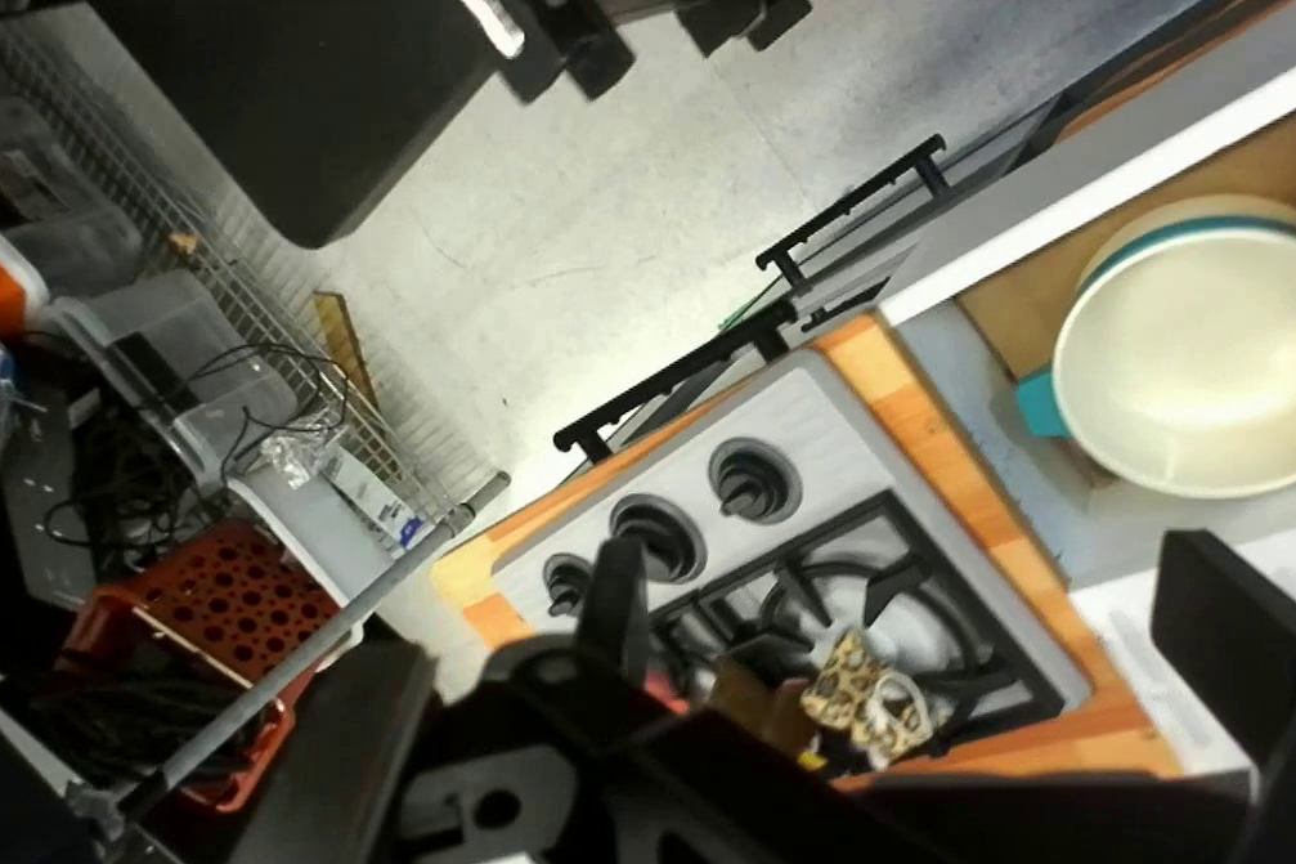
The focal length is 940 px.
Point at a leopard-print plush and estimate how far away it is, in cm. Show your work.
Location: (844, 681)
Edge pixels: (825, 661), (913, 751)
Span in pixels = √((913 − 825)² + (751 − 661)²) = 126 px
Physical span ≈ 6.0 cm
Depth = focal length × physical span / span in pixels = 940 × 6.0 / 126 = 44.8 cm
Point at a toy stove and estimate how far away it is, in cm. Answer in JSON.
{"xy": [815, 399], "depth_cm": 42.9}
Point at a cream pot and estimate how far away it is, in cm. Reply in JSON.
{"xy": [1229, 347], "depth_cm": 43.1}
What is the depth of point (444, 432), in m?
1.496
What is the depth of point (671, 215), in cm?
111.8
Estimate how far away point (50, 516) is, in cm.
131.3
